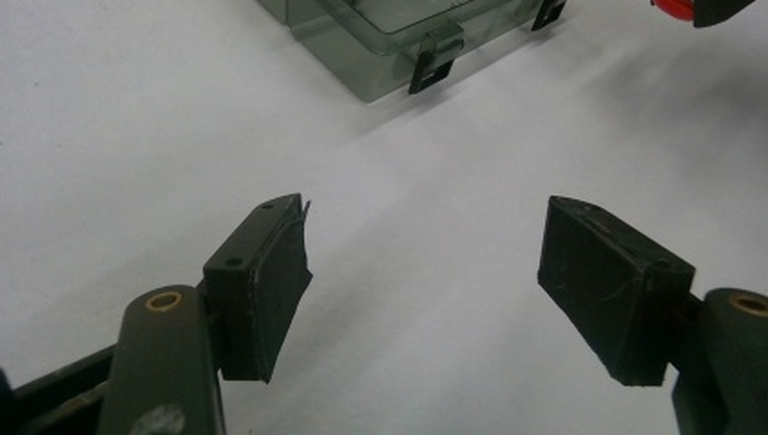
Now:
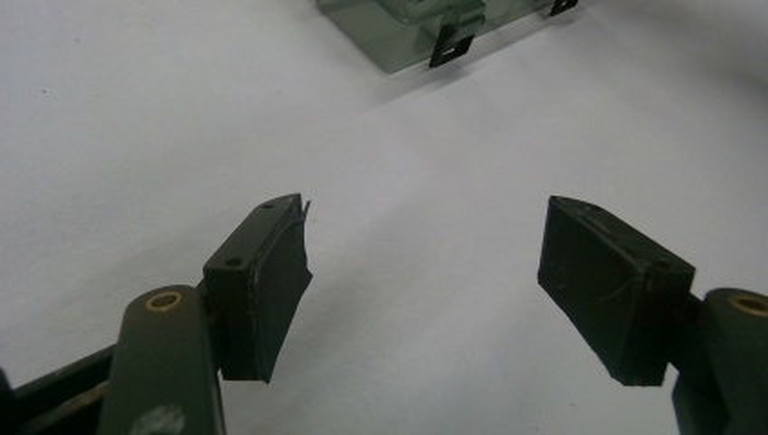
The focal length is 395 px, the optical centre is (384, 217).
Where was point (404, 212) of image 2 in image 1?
[386, 253]
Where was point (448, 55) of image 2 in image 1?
[428, 80]
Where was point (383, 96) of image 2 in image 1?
[361, 127]
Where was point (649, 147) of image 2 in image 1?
[636, 166]
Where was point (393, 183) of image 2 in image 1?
[374, 222]
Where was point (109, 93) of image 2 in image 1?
[71, 140]
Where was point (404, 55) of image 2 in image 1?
[383, 82]
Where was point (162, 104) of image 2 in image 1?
[128, 149]
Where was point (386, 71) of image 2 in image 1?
[364, 100]
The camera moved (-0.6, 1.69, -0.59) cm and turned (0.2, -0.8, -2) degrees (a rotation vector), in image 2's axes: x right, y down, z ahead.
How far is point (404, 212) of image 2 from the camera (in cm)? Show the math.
Same point in image 1: (386, 253)
Lens distortion: small
With the camera's turn undone = (386, 253) rotated by (-0.2, 0.8, 2) degrees = (390, 255)
Shift in y = 255 - 212 = 43 px
Pixels from centre = 255 - 217 = 38 px
Depth = (focal length · move down - pixels from centre · move ahead) / shift = (395 · 1.69 - 38 · (-0.59)) / 43 = (667.55 - (-22.42)) / 43 = 689.97 / 43 = 16.0 cm
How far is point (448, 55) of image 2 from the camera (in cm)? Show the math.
Same point in image 1: (428, 80)
Lens distortion: small
With the camera's turn undone = (428, 80) rotated by (-0.2, 0.8, 2) degrees = (438, 83)
Shift in y = 83 - 55 = 28 px
Pixels from centre = 83 - 217 = -134 px
Depth = (focal length · move down - pixels from centre · move ahead) / shift = (395 · 1.69 - (-134) · (-0.59)) / 28 = (667.55 - 79.06) / 28 = 588.49 / 28 = 21.0 cm
